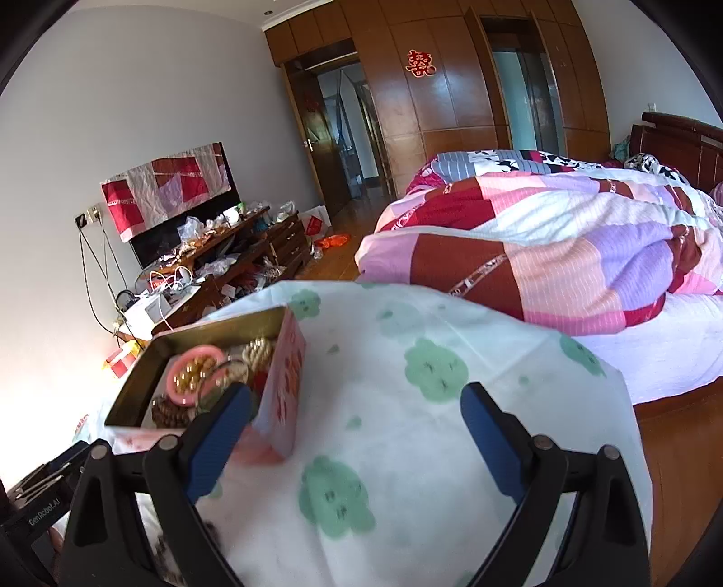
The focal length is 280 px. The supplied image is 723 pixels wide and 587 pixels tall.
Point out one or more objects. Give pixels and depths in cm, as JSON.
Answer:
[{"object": "tin", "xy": [283, 389], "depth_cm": 20.0}]

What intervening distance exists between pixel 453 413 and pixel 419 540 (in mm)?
88

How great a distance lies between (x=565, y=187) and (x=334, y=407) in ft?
2.43

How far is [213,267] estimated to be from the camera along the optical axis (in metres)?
1.30

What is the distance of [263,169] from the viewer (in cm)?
218.5

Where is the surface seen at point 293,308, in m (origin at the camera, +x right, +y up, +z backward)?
(-0.073, 0.000, -0.338)

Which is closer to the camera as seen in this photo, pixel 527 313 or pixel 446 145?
pixel 527 313

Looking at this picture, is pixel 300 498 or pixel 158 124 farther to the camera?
pixel 158 124

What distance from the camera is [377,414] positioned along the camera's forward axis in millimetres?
189

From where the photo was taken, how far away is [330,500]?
0.14 metres

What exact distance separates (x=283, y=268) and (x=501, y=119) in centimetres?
238.3

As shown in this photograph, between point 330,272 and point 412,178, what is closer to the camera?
point 330,272

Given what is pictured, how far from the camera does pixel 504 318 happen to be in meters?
0.22

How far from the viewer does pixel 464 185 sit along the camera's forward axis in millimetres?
655

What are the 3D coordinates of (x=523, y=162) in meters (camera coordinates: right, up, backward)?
(0.713, 0.611, -0.878)

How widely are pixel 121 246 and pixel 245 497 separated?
1570mm

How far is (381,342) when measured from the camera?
248mm

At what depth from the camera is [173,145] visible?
132.4 cm
